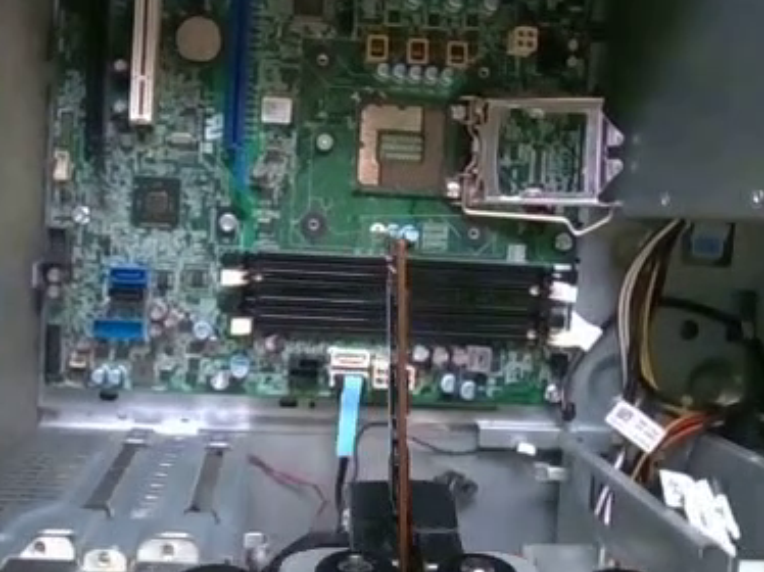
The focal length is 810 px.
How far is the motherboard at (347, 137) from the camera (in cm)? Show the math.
Actual size ≈ 24.4 cm
Opposite edges: (51, 119), (597, 153)
Size in pixels = √((597 − 51)² + (153 − 119)²) = 547 px
Distance from the camera = focal length × actual size ÷ size in pixels = 810 × 24.4 ÷ 547 = 36.1 cm
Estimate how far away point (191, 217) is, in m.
0.368
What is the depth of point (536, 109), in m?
0.365
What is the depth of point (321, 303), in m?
0.370
